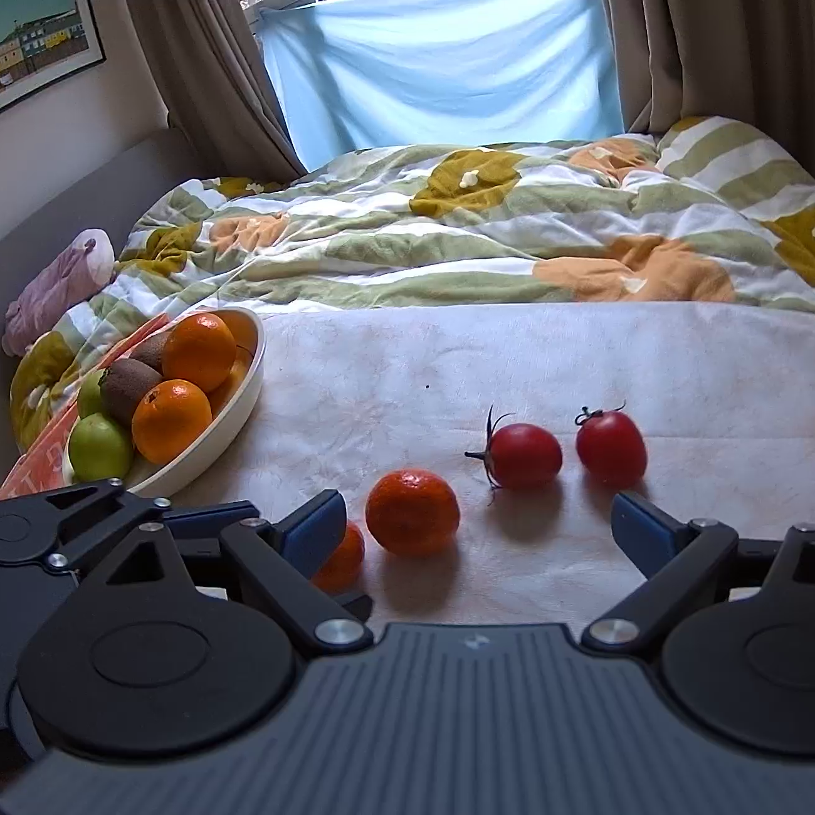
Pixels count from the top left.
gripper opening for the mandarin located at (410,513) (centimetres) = 4
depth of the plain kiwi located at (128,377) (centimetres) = 26
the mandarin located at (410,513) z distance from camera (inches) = 7
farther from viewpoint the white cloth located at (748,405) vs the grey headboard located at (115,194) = grey headboard
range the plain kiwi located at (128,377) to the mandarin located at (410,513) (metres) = 0.24
